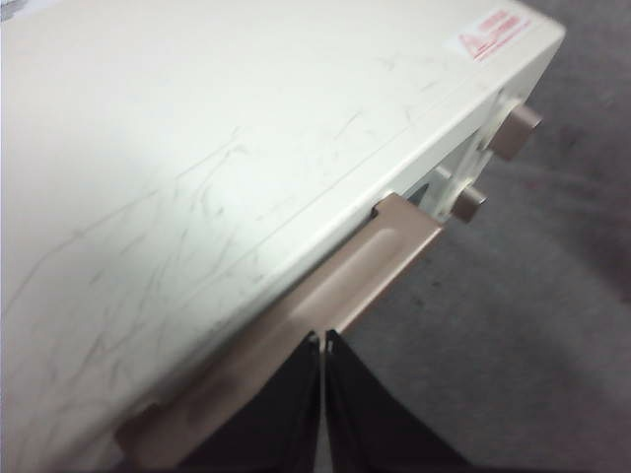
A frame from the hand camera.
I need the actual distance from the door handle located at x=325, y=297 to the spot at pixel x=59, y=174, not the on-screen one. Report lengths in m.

That's roughly 0.108 metres.

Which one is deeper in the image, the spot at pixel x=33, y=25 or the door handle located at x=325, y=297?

The spot at pixel x=33, y=25 is farther.

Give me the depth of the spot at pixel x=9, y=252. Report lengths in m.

The camera is 0.150 metres from the spot at pixel x=9, y=252.

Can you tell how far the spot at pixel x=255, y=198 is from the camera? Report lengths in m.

The camera is 0.168 metres from the spot at pixel x=255, y=198.

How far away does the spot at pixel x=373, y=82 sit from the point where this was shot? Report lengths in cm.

Estimated at 20.4 centimetres.

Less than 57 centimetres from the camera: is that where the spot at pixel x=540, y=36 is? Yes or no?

Yes.

